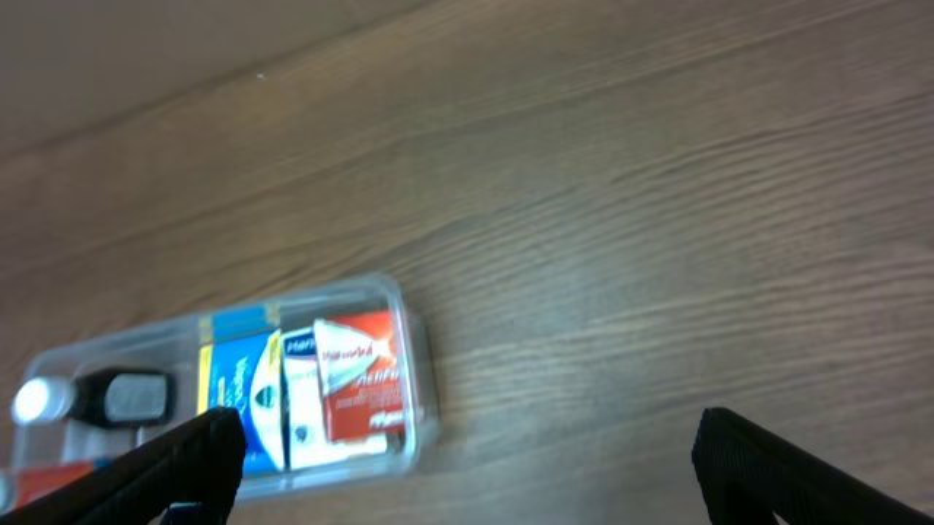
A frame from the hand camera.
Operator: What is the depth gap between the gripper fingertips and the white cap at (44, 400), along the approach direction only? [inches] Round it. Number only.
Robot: 8
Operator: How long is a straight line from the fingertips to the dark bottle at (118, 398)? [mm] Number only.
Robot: 427
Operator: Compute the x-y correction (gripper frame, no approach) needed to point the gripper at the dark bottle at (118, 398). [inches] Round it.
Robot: 12 to the left; 8 down
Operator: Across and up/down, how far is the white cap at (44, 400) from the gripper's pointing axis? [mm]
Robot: 312 to the left; 168 down
